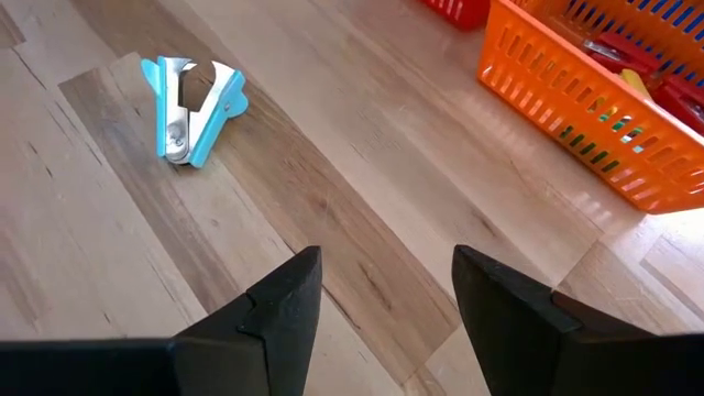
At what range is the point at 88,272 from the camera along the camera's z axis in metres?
0.155

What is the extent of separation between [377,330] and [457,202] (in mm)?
76

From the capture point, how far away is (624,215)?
191 mm

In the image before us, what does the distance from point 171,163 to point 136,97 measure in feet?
0.161

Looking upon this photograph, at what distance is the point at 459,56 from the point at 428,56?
0.021m

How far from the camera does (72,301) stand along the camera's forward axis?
0.490ft

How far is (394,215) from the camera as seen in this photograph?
0.588ft

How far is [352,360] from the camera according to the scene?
0.150m

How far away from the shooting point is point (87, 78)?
7.76 inches

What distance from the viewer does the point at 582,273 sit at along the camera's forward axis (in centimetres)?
17.5

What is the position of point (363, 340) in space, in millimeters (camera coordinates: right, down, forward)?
(2, 61, 153)

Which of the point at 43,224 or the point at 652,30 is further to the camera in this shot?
the point at 652,30

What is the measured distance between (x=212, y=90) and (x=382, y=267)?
121 millimetres

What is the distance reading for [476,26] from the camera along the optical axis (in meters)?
0.236

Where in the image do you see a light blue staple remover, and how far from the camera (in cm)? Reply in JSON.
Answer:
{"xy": [175, 130], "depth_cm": 17.3}

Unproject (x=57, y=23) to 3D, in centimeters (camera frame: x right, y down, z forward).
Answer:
(-18.0, -10.4, 21.1)

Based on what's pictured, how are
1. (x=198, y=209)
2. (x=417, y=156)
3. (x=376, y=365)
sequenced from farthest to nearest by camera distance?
(x=417, y=156) > (x=198, y=209) > (x=376, y=365)
